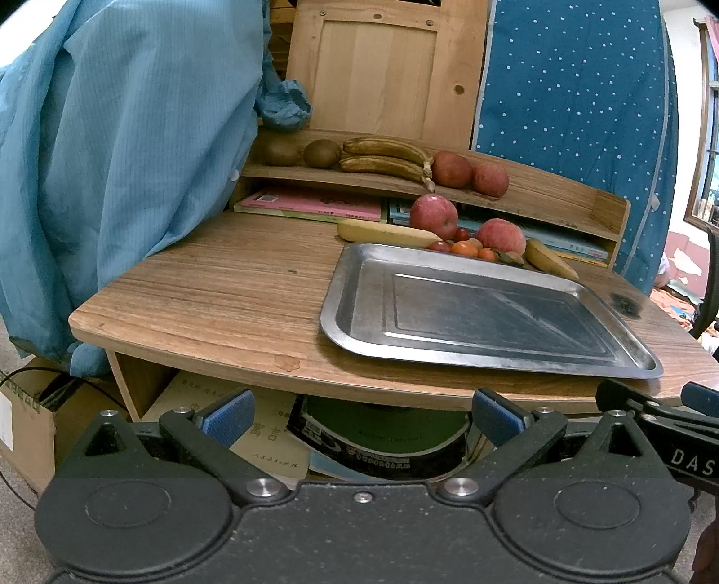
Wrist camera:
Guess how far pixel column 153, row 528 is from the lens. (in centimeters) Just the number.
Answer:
4.1
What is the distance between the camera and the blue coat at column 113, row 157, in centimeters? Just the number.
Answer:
25.1
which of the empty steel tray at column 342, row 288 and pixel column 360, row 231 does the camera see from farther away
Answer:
pixel column 360, row 231
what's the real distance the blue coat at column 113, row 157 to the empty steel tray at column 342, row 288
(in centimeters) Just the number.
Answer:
28.2
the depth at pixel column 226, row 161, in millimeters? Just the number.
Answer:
380
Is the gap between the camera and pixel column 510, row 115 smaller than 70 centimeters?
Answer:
yep
